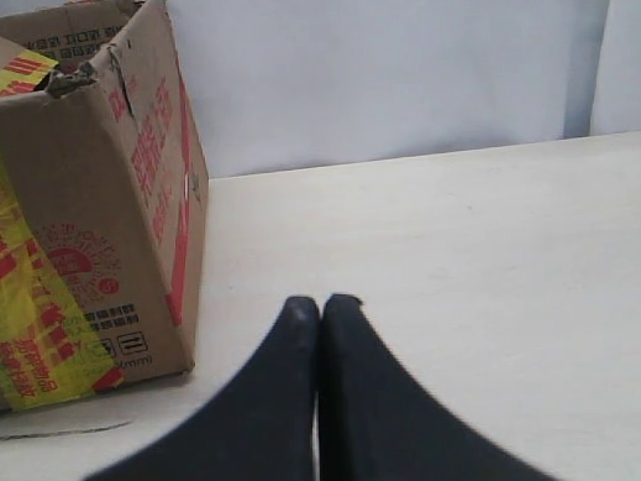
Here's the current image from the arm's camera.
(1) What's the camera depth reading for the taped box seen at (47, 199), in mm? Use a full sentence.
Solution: Seen from the camera, the taped box seen at (47, 199) lies at a depth of 319 millimeters.
